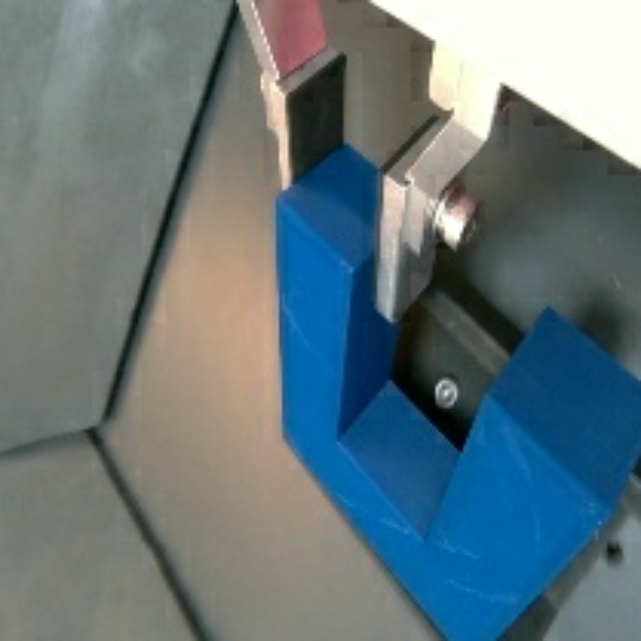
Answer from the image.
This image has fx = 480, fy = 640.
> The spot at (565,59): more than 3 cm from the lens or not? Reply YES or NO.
YES
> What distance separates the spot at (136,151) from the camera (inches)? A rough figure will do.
Looks like 12 in.
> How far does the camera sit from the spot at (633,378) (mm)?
The spot at (633,378) sits about 109 mm away.
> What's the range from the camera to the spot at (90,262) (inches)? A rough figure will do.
Around 12 in.
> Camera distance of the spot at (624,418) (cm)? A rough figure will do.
It's roughly 10 cm from the lens.
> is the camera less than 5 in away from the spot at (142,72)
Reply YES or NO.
NO
